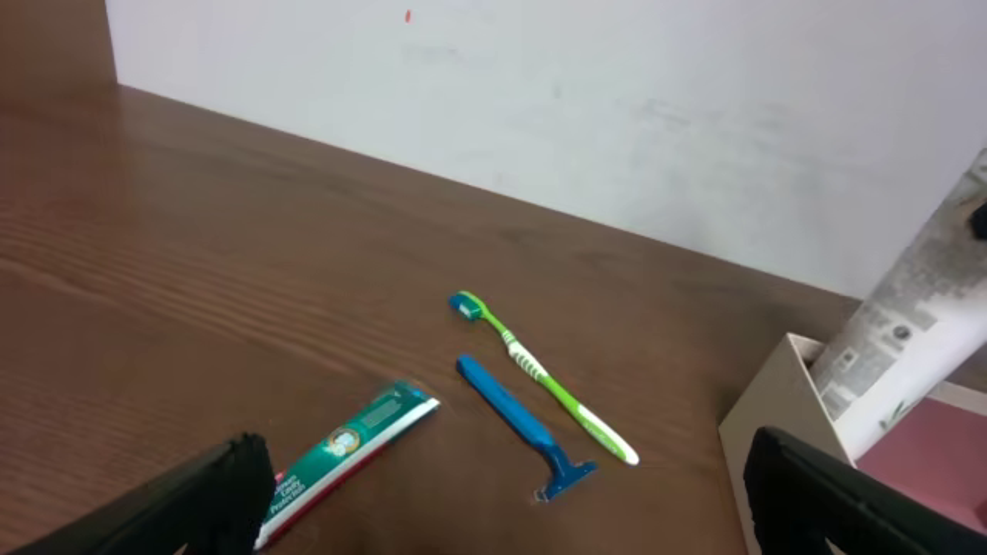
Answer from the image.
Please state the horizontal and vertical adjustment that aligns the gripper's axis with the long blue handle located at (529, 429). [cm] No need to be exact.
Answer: 2 right / 14 down
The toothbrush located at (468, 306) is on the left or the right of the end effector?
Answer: left
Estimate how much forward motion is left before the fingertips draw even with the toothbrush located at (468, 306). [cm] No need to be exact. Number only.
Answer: 28
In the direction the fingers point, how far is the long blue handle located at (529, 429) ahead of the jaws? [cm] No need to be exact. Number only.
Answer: 16
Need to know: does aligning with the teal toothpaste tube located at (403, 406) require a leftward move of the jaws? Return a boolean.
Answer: True
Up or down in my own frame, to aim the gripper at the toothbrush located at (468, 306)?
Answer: down
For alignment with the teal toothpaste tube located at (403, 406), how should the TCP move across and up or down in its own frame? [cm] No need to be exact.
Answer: 6 left / 13 down
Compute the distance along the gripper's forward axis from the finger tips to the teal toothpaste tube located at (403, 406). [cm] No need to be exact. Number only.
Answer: 16
